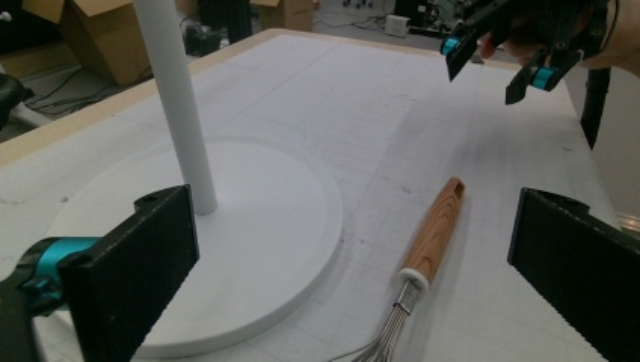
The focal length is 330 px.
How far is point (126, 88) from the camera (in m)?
1.903
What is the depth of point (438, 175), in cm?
30.3
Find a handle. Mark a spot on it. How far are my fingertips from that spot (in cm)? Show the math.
Where the fingertips would meet: pixel (348, 202), depth ≈ 11.4 cm
Handle: pixel (436, 227), depth ≈ 22.3 cm
Forward = object depth − fingertip depth = 22.3 − 11.4 = 10.9 cm
Right of the fingertips ≈ 7.0 cm
Down from the fingertips ≈ 2.4 cm
Straight-line distance = √(forward² + right² + down²) = √(10.9² + 7.0² + 2.4²) = 13.2 cm
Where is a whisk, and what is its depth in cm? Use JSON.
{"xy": [418, 270], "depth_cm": 19.2}
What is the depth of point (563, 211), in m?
0.074
